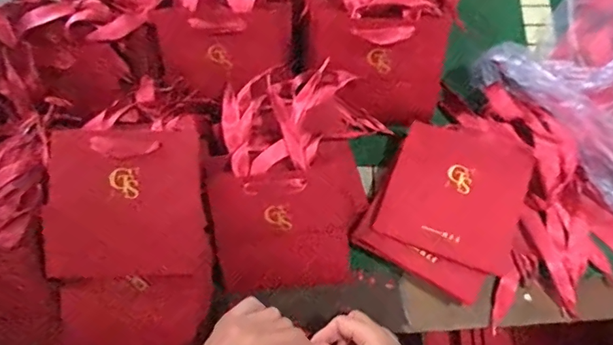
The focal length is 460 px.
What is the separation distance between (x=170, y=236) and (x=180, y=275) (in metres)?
0.042

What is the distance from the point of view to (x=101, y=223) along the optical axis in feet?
1.480

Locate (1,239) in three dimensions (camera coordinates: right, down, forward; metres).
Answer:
(-0.294, 0.065, 0.449)

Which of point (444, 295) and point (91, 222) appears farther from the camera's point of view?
point (444, 295)

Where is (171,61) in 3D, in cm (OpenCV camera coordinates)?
(-15.8, -12.9, 54.2)

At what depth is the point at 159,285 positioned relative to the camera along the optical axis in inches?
18.77

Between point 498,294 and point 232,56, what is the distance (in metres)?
0.396

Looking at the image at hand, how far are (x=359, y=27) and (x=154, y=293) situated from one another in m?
0.351

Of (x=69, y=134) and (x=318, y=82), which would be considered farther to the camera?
(x=318, y=82)

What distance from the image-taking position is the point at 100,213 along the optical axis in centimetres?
45.1

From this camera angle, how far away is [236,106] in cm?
51.4

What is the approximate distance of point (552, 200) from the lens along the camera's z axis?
19.69 inches

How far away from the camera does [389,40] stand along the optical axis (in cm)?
49.6

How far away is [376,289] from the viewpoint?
0.518 meters

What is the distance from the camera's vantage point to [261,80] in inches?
20.13

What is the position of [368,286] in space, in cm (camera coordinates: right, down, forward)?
(7.0, 12.7, 51.8)

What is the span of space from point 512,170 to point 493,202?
0.145 feet

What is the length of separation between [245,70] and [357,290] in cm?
28.1

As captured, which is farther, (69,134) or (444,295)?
(444,295)

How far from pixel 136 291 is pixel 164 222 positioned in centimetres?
7.5

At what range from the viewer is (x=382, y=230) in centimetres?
49.3
